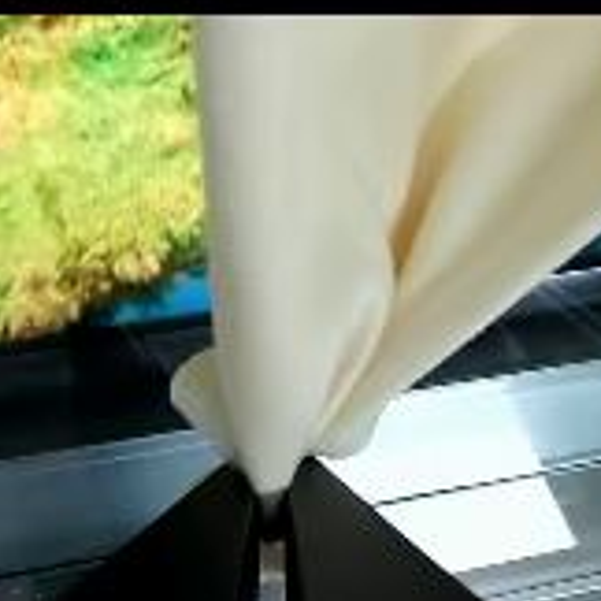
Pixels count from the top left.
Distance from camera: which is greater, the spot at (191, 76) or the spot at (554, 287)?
The spot at (554, 287).
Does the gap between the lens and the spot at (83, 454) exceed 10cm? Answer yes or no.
Yes.
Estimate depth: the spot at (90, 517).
Approximately 25cm.
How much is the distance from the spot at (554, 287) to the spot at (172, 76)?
Approximately 13cm.
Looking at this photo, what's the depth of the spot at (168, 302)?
Approximately 25cm.
